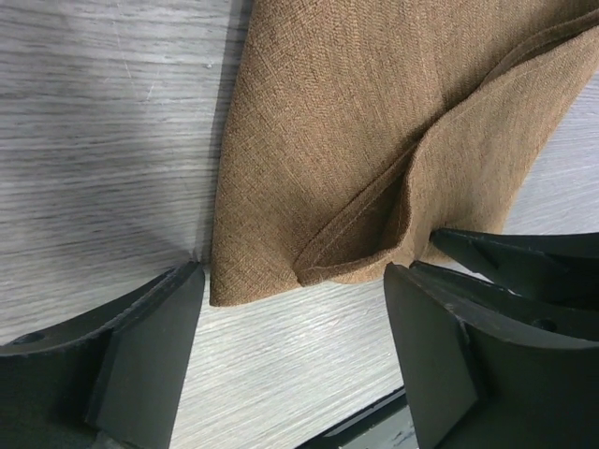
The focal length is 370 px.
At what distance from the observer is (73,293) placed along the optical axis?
12.8 centimetres

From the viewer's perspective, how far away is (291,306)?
0.653 ft

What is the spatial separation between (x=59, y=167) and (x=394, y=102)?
13.5 centimetres

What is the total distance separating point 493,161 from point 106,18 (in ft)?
0.71

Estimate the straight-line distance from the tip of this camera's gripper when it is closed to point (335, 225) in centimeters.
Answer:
3.8

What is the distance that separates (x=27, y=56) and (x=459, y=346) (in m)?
0.13

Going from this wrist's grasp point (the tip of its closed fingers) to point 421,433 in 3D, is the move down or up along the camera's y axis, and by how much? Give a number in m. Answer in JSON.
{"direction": "down", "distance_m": 0.042}

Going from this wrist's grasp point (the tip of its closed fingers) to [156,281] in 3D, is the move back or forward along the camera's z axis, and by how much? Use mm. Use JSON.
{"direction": "back", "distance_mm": 31}

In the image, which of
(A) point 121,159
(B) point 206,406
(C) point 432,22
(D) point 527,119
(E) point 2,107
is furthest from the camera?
(D) point 527,119

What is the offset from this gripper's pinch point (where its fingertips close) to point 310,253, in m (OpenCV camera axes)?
(0.008, -0.005, 0.024)

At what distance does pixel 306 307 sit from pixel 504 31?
18.2 cm

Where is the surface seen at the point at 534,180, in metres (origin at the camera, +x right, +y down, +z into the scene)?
(0.198, -0.039, 0.307)

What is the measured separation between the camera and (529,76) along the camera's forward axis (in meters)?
0.20

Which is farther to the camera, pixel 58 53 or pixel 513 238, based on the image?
pixel 513 238

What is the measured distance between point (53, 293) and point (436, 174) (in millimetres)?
185

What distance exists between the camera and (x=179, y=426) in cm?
19.0

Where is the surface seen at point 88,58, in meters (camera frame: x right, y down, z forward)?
(-0.060, -0.047, 0.102)

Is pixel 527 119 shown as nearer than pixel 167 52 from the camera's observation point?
No

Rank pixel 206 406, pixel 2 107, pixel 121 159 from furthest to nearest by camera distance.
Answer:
pixel 206 406 → pixel 121 159 → pixel 2 107

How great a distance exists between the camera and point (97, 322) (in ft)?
0.28

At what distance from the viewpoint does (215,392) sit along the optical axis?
0.19m

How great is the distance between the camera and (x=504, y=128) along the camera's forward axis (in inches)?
8.56

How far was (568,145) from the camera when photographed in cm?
31.7

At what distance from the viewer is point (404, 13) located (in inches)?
5.92

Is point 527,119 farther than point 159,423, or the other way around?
point 527,119

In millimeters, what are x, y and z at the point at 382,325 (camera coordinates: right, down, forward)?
(59, 72, 266)

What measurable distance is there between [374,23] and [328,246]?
0.10 m
